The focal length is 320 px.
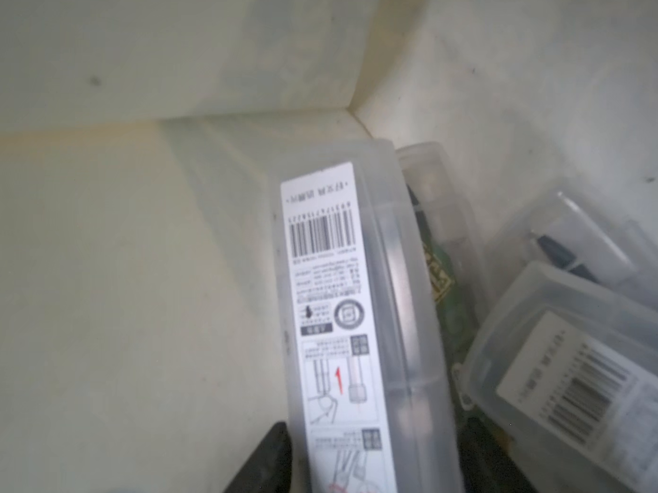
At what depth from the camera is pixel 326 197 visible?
92mm

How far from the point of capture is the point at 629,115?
0.293 ft

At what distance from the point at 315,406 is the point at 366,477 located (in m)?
0.02

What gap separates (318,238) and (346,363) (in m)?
0.03

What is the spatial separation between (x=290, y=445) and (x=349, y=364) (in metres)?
0.03

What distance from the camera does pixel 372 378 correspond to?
80 millimetres

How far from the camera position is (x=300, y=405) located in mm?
88

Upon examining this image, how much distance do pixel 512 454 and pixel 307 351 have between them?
0.08 m

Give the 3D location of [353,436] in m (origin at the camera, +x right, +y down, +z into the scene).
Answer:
(0.007, 0.045, 0.080)

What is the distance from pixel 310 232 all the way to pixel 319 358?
0.107 ft

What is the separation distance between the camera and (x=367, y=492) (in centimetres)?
7.7

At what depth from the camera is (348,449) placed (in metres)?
0.08

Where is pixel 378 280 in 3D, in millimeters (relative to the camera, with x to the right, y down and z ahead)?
(14, 8, 83)

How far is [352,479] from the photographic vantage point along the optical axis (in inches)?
3.09

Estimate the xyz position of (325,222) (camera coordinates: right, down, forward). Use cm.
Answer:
(0.0, -0.6, 9.1)

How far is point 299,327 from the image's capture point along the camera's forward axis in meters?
0.09

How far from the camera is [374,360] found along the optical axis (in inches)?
3.16
